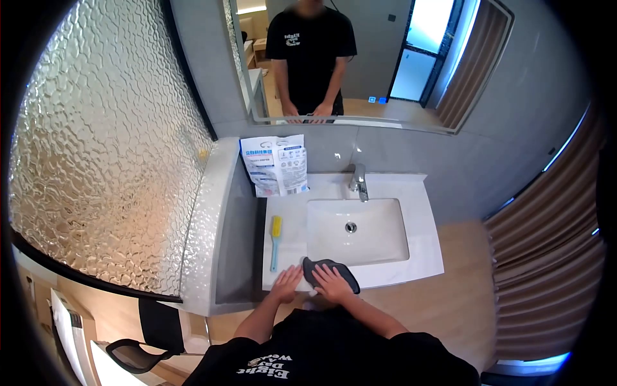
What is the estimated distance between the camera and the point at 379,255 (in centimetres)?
78.7

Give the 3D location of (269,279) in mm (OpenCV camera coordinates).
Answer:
(-160, 331, 703)

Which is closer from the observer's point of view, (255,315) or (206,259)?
(255,315)

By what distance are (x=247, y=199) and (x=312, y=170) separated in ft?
1.048

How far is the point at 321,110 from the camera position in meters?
1.102

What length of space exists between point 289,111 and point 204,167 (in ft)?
2.167

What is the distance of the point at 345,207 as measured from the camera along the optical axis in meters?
0.928

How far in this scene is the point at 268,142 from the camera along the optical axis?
0.691 meters

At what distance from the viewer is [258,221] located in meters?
0.983

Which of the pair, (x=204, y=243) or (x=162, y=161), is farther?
(x=204, y=243)

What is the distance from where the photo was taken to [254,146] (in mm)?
696

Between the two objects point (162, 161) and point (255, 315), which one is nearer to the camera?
point (162, 161)

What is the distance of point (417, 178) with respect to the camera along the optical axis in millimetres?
912

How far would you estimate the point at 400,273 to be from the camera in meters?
0.727

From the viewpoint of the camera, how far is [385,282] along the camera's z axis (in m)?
0.728

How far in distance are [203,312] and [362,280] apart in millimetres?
606

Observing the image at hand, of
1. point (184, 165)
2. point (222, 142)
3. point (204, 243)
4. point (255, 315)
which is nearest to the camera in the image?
point (255, 315)

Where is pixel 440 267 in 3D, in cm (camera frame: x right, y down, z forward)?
(58.9, 33.4, 71.3)

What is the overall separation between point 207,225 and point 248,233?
0.265m

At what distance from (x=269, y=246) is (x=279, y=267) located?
0.327 feet

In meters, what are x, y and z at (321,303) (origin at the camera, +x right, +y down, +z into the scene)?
(0.080, 0.831, 1.338)

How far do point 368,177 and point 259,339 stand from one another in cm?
78.6

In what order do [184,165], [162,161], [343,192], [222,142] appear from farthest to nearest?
[343,192], [222,142], [184,165], [162,161]
